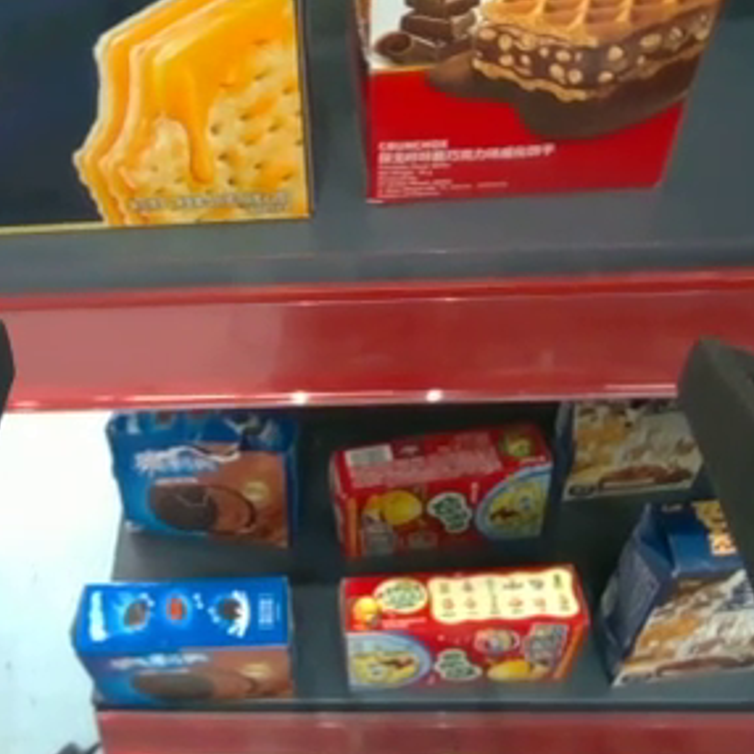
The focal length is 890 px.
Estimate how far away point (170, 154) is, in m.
0.264
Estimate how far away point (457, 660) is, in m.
0.547
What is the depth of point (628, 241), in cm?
27.0
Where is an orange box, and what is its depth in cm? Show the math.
Position in the image: (444, 626)
Edge pixels: (347, 635), (587, 620)
Size in pixels = √((587 - 347)² + (635 - 620)²) = 240 px
Physical size ≈ 14.0 cm
Distance = focal length × physical size / size in pixels = 890 × 14.0 / 240 = 51.9 cm
